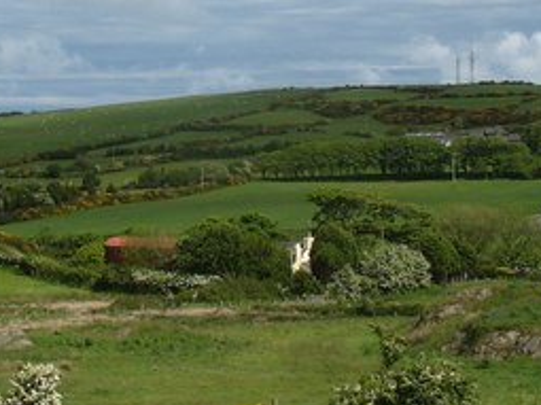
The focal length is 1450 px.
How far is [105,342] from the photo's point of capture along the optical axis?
6119 cm

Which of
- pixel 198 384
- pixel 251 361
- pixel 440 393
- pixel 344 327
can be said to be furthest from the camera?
pixel 344 327

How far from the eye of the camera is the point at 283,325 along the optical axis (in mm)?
70424

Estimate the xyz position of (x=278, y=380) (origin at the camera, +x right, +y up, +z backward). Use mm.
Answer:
(285, -5877, -47979)

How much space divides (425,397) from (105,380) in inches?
745

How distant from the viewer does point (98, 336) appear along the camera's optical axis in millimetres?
63868

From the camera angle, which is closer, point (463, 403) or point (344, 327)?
point (463, 403)

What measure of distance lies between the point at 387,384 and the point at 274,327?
125 feet

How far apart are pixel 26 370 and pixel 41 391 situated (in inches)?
23.7

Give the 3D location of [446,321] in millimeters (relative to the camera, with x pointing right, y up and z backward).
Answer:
(7431, -5014, -61067)

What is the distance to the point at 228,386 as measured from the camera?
150 feet

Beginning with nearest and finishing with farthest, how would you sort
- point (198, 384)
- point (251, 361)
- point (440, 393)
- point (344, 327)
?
point (440, 393)
point (198, 384)
point (251, 361)
point (344, 327)

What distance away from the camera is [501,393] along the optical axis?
4153 cm

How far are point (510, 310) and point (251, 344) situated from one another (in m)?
11.4

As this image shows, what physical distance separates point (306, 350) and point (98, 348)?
844cm

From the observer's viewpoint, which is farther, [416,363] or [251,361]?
[251,361]

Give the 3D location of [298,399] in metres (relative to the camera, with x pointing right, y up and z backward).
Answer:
(0.80, -5.67, -41.79)

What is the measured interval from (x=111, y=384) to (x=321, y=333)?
69.2ft

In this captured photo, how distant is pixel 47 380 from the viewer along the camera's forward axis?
33.9 meters

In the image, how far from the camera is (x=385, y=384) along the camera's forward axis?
3141 centimetres

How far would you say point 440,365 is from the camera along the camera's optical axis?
1252 inches

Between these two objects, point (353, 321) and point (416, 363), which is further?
point (353, 321)

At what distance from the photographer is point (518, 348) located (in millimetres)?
51784
